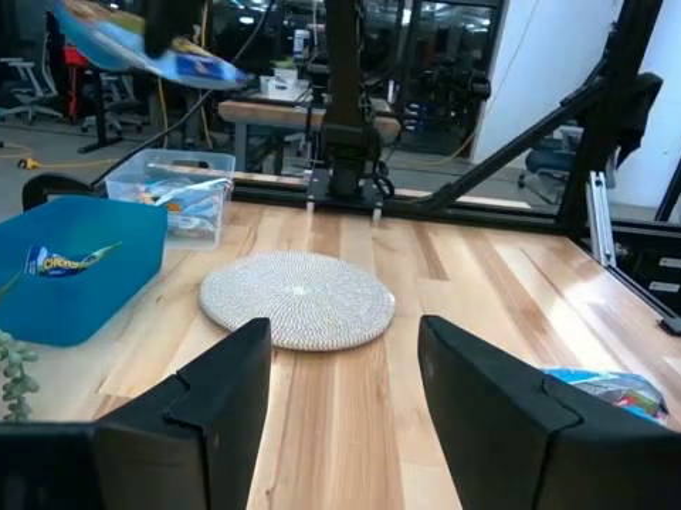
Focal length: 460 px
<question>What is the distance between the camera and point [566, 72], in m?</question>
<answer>3.643 meters</answer>
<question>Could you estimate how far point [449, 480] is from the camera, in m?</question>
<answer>0.291 meters</answer>
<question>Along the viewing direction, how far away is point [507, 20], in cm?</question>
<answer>356.4 centimeters</answer>
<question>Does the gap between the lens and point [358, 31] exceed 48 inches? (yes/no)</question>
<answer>No</answer>
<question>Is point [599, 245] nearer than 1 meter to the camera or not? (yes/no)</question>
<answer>Yes</answer>
